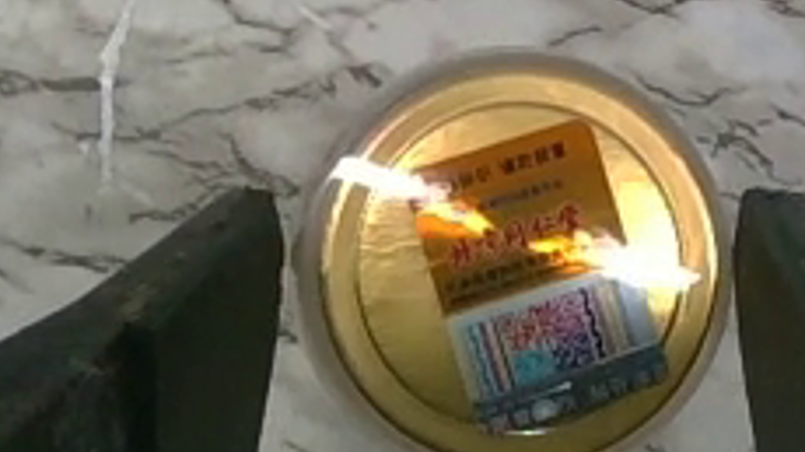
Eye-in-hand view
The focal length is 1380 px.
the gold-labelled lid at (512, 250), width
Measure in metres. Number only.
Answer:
0.038
